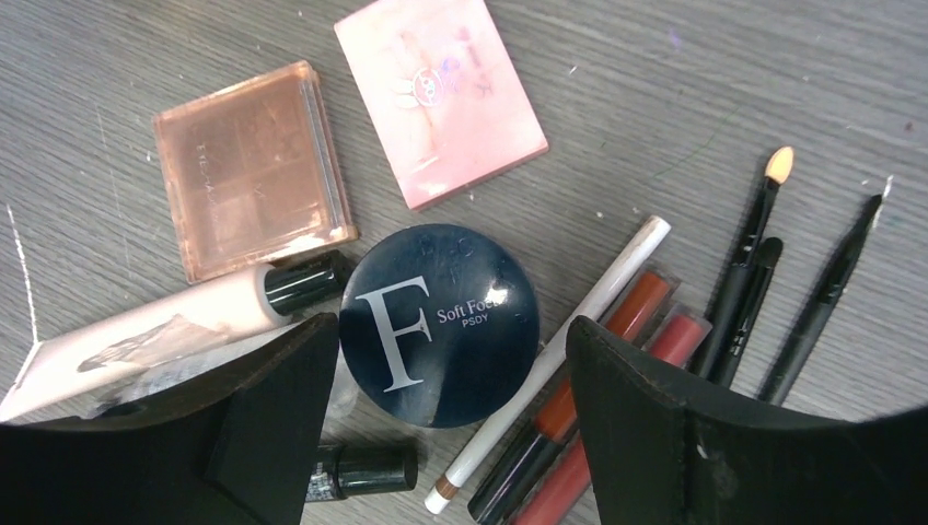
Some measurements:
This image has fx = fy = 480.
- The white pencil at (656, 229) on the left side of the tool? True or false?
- False
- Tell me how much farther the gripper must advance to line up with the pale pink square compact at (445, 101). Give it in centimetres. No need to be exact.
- Estimated 6 cm.
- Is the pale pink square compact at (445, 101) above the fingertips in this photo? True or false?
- True.
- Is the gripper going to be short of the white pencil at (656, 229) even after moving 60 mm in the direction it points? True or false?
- False
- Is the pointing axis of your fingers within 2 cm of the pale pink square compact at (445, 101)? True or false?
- False
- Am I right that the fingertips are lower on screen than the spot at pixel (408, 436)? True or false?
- False.
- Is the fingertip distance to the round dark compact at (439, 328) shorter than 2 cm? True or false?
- True
